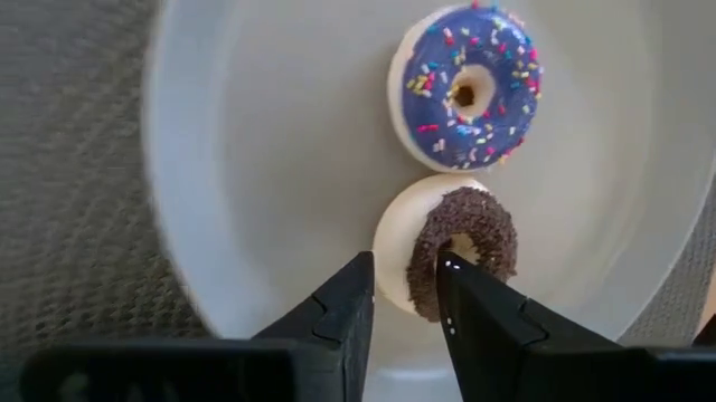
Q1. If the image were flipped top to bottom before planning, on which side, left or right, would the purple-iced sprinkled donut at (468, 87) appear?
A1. Right

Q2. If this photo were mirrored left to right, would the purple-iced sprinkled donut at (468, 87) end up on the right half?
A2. No

